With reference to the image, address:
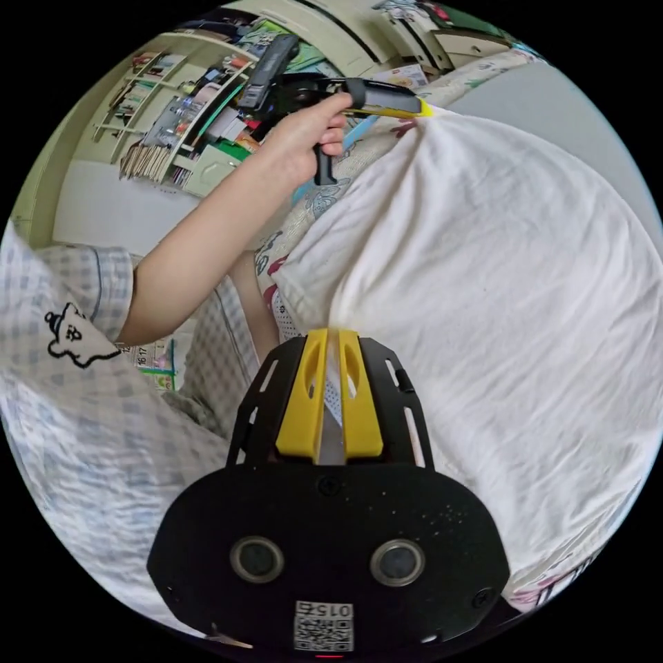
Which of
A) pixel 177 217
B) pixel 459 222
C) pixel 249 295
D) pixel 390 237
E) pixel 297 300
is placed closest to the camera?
pixel 459 222

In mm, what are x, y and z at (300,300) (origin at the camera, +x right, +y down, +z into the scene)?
(-48, -55, 273)

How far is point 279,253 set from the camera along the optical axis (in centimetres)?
32.8

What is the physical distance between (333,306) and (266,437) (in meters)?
0.181

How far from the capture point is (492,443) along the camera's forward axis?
12.3cm

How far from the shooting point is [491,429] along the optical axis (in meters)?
0.126

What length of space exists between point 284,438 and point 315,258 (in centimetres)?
25.0

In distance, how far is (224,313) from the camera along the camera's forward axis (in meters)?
0.341

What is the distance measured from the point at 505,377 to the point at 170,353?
1.718 metres

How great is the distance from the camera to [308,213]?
30.3cm

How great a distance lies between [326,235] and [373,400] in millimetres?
251

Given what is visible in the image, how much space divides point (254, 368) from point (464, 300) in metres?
0.331

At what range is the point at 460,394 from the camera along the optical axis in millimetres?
145

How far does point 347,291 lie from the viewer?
0.220 meters

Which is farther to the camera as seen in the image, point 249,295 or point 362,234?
point 249,295

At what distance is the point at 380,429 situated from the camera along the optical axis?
0.066m

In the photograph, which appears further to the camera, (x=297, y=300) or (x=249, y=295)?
(x=249, y=295)

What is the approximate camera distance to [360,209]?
0.223 m

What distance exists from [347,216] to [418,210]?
4.19 inches

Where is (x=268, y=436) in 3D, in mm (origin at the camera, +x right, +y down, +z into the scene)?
(-23, 34, 62)

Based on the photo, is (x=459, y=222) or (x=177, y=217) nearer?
(x=459, y=222)

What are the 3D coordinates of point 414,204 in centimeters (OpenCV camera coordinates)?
(8.5, -14.3, 16.7)

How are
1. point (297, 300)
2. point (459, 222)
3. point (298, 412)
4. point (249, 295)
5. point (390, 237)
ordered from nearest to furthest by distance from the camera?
point (298, 412) → point (459, 222) → point (390, 237) → point (297, 300) → point (249, 295)
